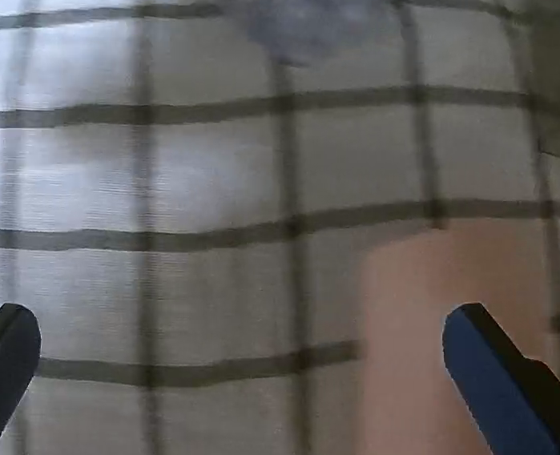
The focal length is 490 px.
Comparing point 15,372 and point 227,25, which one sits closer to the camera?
point 15,372

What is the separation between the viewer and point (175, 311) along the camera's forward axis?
200 mm

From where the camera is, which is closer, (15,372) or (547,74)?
(15,372)

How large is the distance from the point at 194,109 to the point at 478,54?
14.8 centimetres

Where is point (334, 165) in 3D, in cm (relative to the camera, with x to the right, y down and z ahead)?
(2.4, -2.7, 21.5)

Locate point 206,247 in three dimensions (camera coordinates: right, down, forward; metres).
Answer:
(-0.031, 0.009, 0.205)

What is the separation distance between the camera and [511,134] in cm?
22.4

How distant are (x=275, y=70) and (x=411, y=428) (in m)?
0.17

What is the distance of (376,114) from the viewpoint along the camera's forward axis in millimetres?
220

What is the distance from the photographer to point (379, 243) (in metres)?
0.21

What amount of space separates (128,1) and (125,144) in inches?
3.05

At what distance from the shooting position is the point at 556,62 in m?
0.23

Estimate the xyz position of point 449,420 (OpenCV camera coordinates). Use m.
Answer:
(0.077, 0.089, 0.202)

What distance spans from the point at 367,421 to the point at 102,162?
16.2cm

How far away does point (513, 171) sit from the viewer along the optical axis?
221 mm

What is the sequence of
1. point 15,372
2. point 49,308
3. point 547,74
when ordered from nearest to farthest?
point 15,372, point 49,308, point 547,74

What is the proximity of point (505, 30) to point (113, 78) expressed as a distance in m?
0.21

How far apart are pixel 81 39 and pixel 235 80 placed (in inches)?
3.19

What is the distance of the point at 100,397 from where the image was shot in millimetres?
192

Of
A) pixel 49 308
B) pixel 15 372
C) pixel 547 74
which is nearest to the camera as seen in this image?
pixel 15 372

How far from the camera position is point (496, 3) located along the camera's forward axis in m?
0.24

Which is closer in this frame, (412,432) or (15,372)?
(15,372)

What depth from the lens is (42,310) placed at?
195mm
